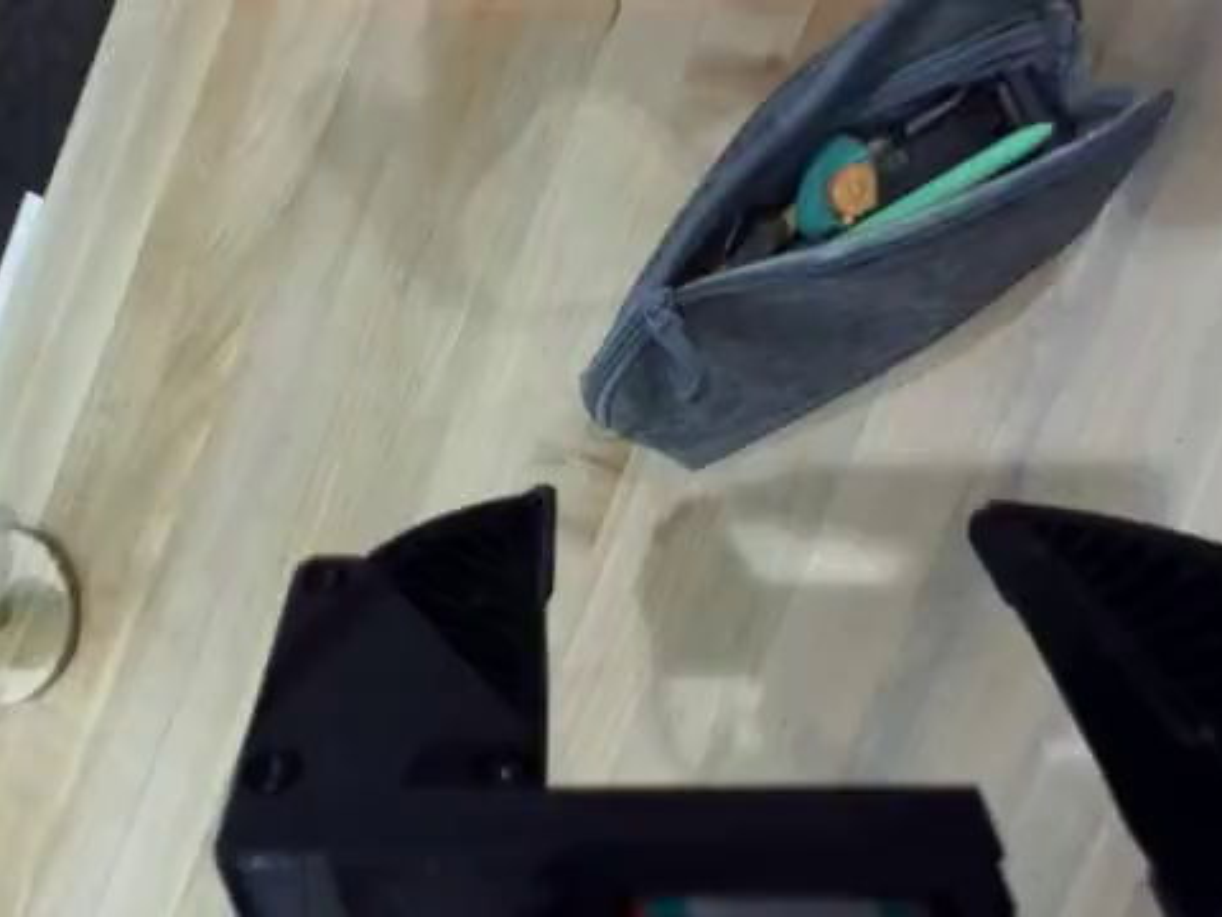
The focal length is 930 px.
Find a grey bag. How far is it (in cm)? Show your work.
Pixel: (734, 347)
Edge pixels: (591, 409), (1078, 49)
Size in pixels = √((1078 − 591)² + (409 − 49)²) = 606 px
True size ≈ 23.2 cm
Distance = focal length × true size / size in pixels = 930 × 23.2 / 606 = 35.6 cm
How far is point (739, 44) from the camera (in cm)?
43.1
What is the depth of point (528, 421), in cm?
45.1
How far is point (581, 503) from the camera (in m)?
0.44
